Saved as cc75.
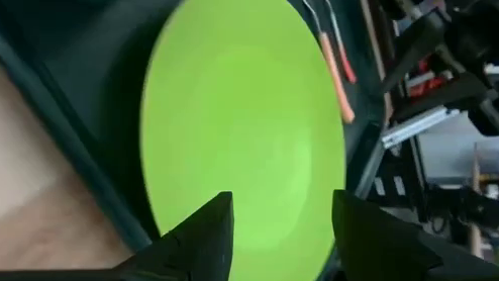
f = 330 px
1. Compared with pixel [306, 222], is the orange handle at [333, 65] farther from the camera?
yes
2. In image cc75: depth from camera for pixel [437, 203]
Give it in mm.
715
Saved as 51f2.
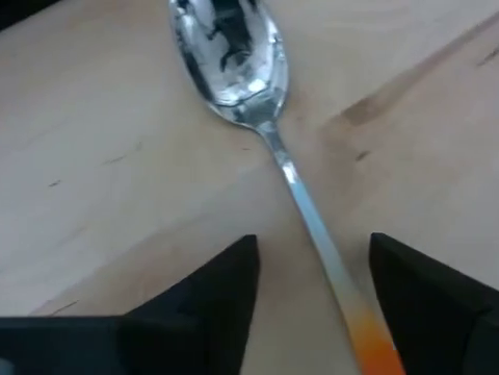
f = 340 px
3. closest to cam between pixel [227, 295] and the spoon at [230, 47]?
pixel [227, 295]
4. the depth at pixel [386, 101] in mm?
115
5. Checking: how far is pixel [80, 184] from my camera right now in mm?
115
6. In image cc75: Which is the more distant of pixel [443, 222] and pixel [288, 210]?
pixel [443, 222]
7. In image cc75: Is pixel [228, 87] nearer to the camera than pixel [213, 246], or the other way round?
pixel [213, 246]
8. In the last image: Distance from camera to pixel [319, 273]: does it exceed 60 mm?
yes
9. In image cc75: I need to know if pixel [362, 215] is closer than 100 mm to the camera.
yes
